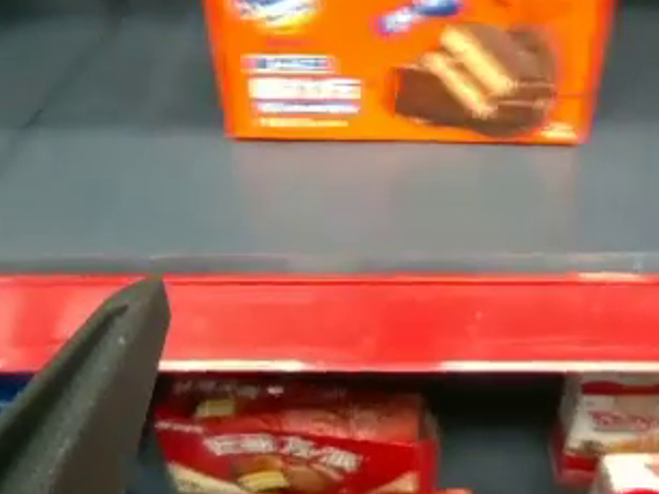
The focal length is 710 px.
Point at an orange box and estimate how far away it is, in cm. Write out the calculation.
Location: (406, 35)
Endpoints: (211, 41), (604, 41)
Size in pixels = 604 − 211 = 393 px
True size ≈ 18.2 cm
Depth = focal length × true size ÷ size in pixels = 710 × 18.2 ÷ 393 = 32.9 cm
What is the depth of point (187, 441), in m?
0.556
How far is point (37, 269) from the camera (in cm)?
28.2
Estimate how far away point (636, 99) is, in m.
0.384
